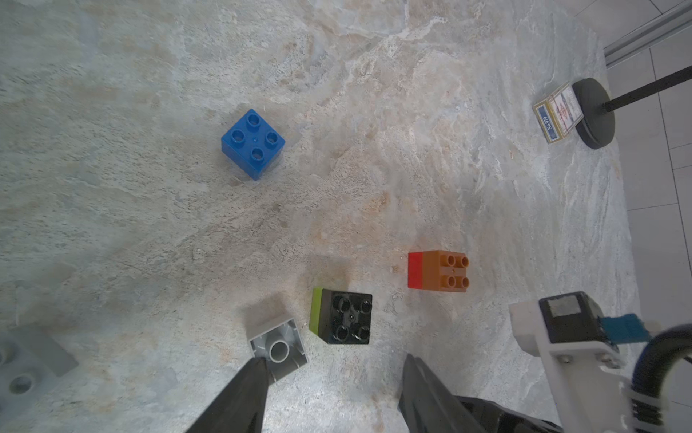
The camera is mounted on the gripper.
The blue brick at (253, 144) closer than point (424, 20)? Yes
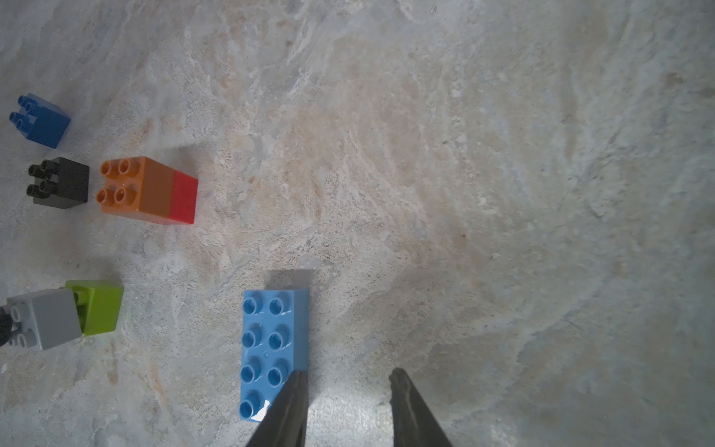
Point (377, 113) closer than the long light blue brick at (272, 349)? No
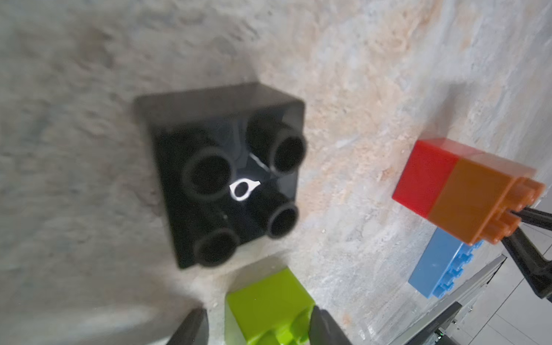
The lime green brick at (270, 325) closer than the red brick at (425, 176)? Yes
